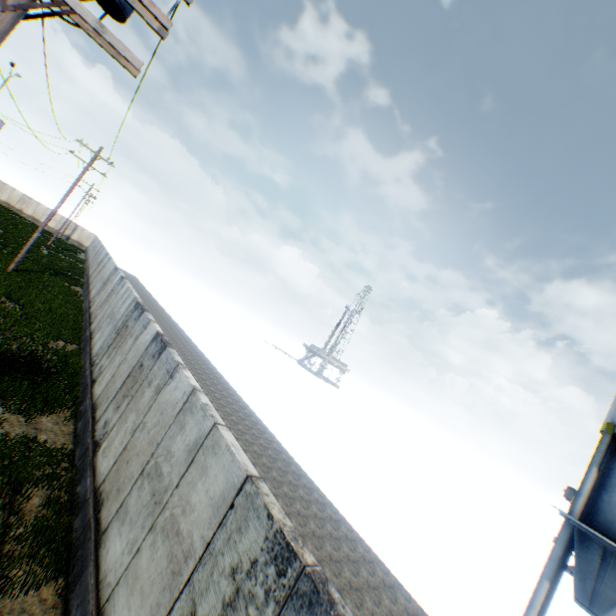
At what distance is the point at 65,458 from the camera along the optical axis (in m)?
7.93

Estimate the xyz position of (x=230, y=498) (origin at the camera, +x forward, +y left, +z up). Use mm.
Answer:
(3825, 928, -2272)

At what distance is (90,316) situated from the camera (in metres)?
17.9

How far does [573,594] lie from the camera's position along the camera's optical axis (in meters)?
13.9

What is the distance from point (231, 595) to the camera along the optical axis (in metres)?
3.17

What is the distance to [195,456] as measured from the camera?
4.71 m

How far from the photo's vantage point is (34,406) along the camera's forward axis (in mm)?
8830

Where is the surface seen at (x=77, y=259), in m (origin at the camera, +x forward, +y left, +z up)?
(42.74, 30.84, 6.52)

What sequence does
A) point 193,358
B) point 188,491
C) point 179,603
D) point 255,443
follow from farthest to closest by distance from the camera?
point 193,358 > point 255,443 > point 188,491 > point 179,603

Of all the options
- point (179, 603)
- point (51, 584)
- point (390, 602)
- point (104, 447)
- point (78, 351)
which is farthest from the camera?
point (78, 351)

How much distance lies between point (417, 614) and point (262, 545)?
436 inches

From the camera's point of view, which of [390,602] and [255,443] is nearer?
[390,602]

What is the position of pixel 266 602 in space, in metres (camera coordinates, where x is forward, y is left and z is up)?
(2.89, 0.38, -2.66)

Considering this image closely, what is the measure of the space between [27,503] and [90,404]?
3.34m

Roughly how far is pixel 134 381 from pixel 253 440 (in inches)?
403

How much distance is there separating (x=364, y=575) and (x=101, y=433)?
31.4ft

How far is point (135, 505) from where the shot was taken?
517 cm

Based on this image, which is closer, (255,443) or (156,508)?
(156,508)

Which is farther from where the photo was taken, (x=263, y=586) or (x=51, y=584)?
(x=51, y=584)

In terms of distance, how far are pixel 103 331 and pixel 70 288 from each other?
1450 centimetres

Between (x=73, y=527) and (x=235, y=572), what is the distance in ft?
15.9

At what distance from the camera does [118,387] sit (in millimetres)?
8581

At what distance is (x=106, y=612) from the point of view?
4.34 meters
